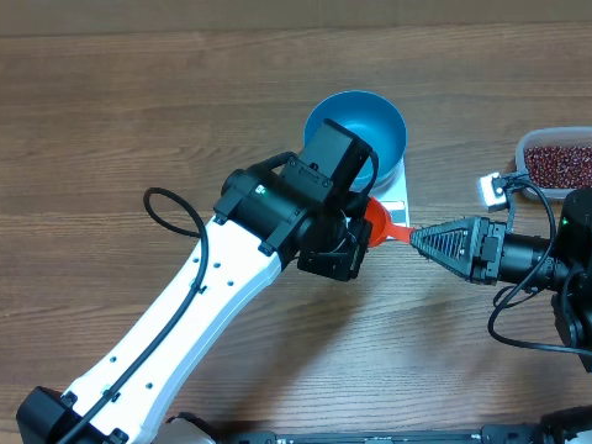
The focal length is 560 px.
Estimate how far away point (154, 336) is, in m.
0.415
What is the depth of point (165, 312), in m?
0.422
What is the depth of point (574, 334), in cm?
55.8
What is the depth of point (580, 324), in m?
0.559
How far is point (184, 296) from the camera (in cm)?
42.7
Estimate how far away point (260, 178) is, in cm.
47.2
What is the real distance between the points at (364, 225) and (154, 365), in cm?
30.1
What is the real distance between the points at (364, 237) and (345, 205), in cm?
4.2
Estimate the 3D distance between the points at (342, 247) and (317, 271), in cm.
4.5
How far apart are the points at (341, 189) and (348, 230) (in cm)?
7.6
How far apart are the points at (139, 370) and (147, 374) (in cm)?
0.6
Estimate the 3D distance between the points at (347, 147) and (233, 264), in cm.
15.4
